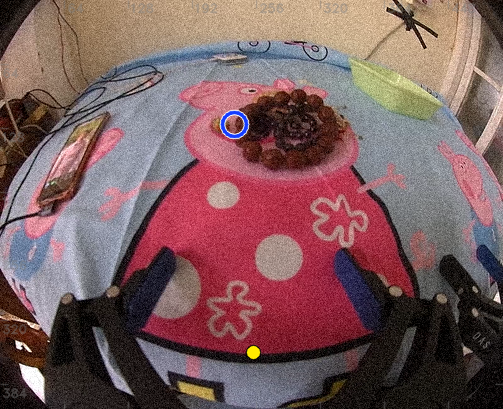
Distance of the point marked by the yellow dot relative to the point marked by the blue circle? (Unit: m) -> The distance is about 0.190 meters.
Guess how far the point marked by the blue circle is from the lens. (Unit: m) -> It's roughly 0.186 meters from the lens.
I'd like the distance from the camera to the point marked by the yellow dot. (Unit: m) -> I'd estimate 0.077 meters.
